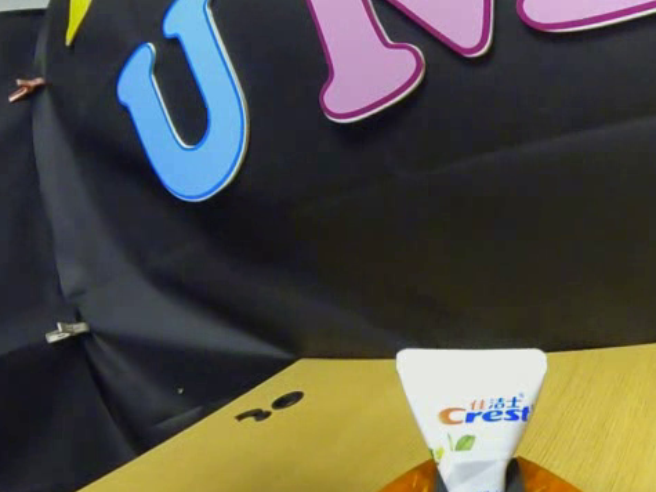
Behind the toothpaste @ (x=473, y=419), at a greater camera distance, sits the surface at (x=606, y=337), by 9.2 inches.
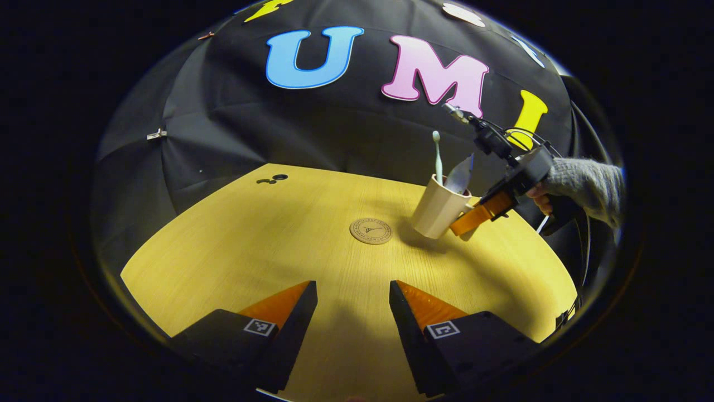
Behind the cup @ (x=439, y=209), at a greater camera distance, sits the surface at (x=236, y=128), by 9.7 inches.
